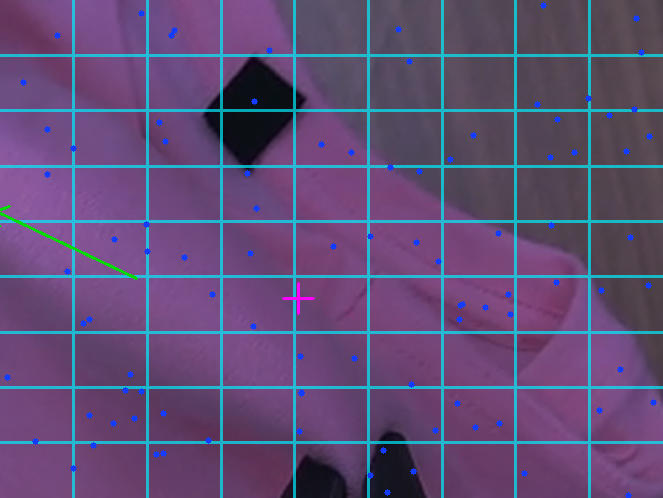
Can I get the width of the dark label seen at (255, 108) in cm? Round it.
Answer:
2
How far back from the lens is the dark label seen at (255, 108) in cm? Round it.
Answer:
23
